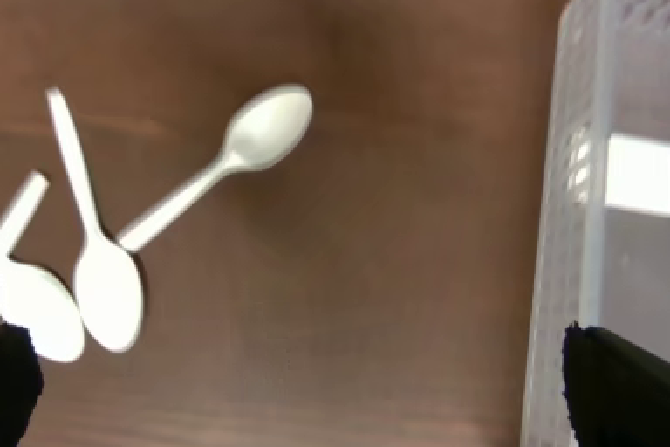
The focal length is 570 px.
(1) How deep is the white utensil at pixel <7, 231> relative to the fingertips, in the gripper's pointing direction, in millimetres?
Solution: 213
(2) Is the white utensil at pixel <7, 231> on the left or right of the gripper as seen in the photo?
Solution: left
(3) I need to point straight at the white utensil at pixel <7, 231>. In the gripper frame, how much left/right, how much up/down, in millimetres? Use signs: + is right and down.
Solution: -172, 117
